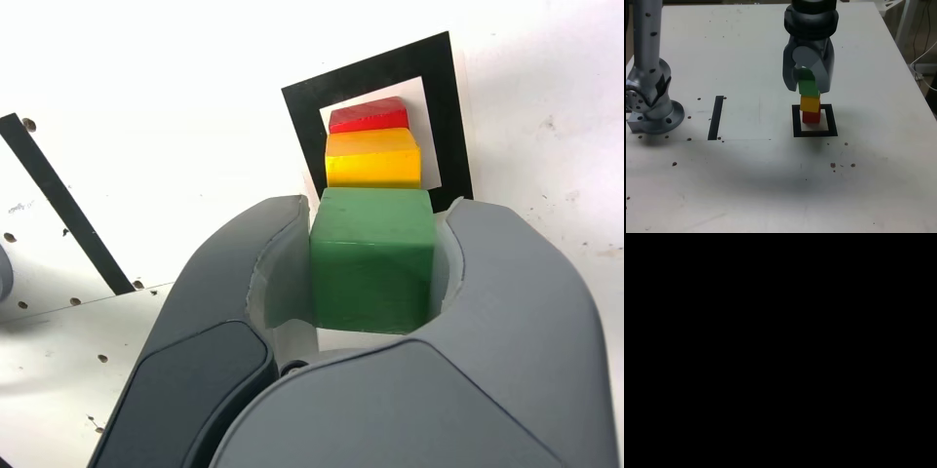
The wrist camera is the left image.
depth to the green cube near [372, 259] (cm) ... 11.3
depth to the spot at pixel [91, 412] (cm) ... 39.9
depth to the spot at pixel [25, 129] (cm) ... 25.2
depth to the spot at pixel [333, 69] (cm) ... 21.8
